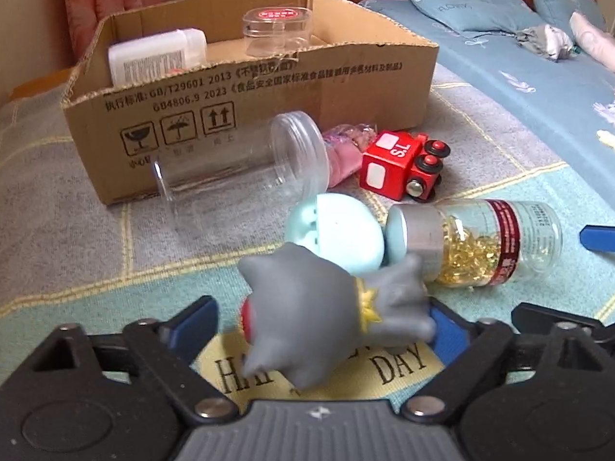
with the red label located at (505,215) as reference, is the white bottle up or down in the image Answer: Up
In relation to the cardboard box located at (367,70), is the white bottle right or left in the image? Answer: Left
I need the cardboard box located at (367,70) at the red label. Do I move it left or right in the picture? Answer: Right
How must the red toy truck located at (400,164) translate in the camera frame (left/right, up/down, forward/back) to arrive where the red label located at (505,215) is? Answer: Right 0.044 meters, then down 0.031 meters, then back 0.050 meters
